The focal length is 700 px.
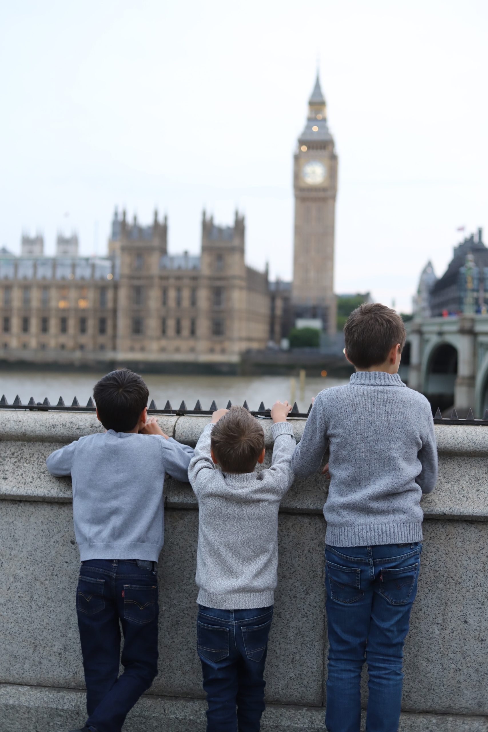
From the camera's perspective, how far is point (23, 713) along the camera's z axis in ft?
8.87

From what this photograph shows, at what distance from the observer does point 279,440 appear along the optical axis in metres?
2.41

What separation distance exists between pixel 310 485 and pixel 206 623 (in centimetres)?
62

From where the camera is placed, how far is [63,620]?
2709mm

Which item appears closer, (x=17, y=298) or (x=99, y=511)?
(x=99, y=511)

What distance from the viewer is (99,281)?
69.0 meters

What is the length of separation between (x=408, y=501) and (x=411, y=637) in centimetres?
71

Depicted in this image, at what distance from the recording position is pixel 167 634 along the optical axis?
8.83 feet

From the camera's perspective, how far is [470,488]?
2.52 meters

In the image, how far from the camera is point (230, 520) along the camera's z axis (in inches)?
87.5

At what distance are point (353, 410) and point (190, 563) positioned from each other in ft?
3.07

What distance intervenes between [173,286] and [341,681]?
65344 millimetres

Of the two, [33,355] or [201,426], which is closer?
[201,426]

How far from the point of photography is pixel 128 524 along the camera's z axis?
7.71 ft

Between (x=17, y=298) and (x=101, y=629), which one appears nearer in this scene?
(x=101, y=629)

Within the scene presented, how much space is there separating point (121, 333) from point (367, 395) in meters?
65.3

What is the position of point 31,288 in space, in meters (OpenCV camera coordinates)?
(-21.09, -7.65, 69.56)

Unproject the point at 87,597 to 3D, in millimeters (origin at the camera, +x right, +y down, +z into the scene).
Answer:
(-513, 756, 2291)

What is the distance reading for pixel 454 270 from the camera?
63.4 m

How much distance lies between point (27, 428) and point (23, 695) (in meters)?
1.04

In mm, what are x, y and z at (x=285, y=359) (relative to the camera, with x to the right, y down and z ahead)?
(3596, -558, 60781)

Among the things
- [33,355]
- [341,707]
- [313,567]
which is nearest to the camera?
[341,707]

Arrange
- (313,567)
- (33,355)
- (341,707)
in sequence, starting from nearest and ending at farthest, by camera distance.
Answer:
(341,707)
(313,567)
(33,355)
